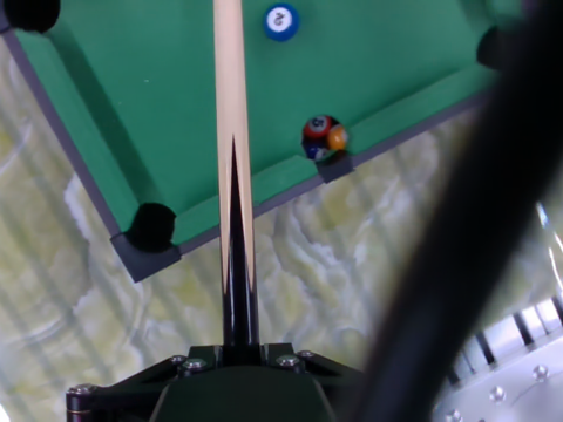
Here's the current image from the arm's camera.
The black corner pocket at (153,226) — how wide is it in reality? Roughly 0.030 metres.
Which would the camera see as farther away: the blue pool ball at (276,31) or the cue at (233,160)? The blue pool ball.
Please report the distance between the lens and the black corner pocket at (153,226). Roughly 0.398 metres.
